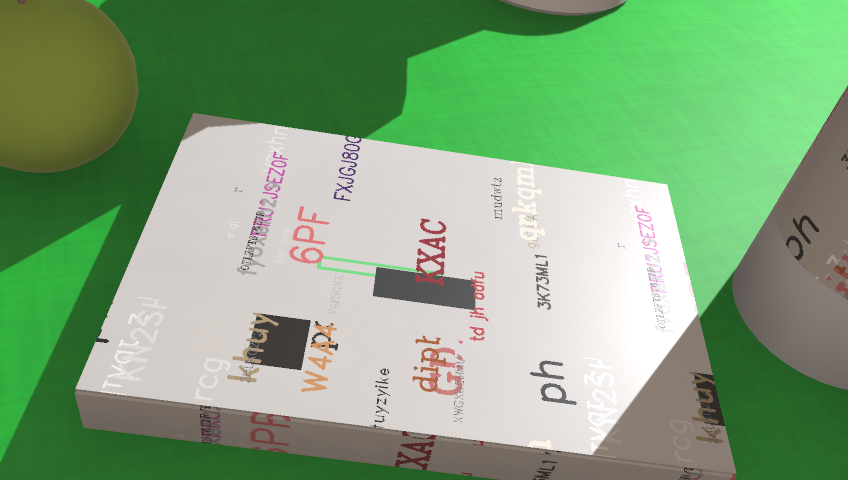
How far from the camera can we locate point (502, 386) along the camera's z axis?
261 millimetres

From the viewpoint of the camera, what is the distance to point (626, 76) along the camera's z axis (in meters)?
0.440

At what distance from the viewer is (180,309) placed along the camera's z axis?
26.4 cm

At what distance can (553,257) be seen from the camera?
30.6 cm

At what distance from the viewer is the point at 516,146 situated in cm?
38.2

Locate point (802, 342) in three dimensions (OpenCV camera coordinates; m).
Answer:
(0.139, 0.038, 0.303)

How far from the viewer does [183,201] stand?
0.978 feet

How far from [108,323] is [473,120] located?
0.200 metres

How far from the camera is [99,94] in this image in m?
0.296

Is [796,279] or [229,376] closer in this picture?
[229,376]

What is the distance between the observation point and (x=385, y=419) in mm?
246

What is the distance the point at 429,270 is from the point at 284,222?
0.182ft

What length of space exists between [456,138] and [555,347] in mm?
136

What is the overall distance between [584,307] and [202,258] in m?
0.134

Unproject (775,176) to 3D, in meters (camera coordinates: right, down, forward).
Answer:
(0.169, -0.031, 0.396)

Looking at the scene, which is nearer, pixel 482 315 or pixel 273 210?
pixel 482 315

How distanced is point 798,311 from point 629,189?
3.19 inches

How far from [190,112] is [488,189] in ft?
0.456

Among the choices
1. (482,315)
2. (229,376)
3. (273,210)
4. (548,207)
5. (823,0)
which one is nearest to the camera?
(229,376)

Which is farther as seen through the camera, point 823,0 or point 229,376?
point 823,0

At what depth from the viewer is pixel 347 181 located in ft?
1.046

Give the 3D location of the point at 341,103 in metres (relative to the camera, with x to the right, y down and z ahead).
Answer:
(-0.039, -0.064, 0.386)

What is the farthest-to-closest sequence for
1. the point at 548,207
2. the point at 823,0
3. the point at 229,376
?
1. the point at 823,0
2. the point at 548,207
3. the point at 229,376
